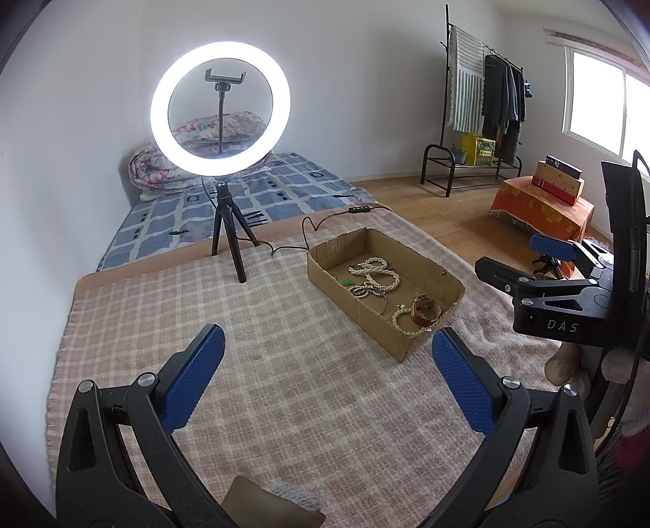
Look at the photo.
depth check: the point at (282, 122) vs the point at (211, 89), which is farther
The point at (211, 89)
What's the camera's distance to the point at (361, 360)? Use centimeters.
34.1 cm
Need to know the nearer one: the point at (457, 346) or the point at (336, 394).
The point at (457, 346)
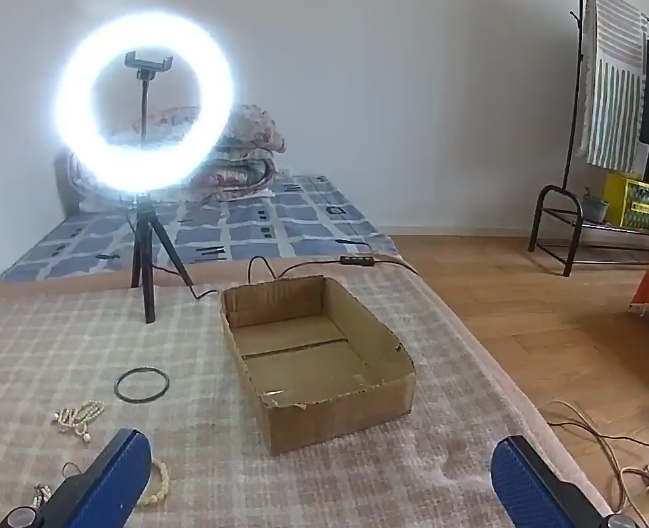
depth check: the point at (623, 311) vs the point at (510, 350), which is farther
The point at (623, 311)
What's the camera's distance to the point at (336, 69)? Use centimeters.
171.3 cm
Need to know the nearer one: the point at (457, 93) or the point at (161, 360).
The point at (161, 360)
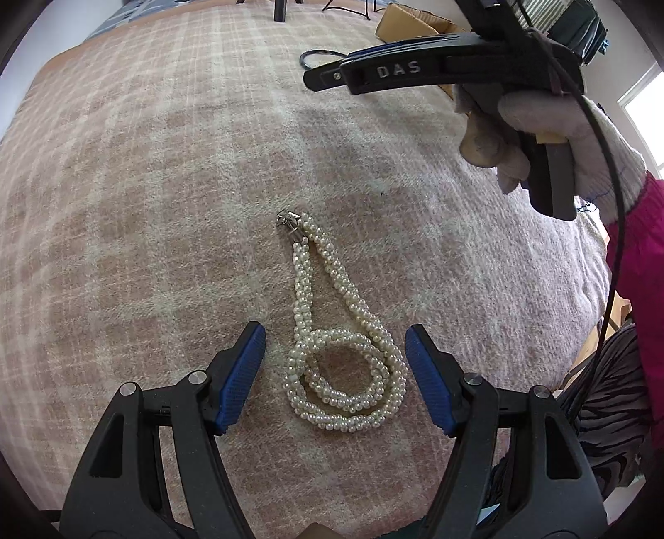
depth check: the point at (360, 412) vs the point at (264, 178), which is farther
The point at (264, 178)
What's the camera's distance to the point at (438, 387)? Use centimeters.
7.5 cm
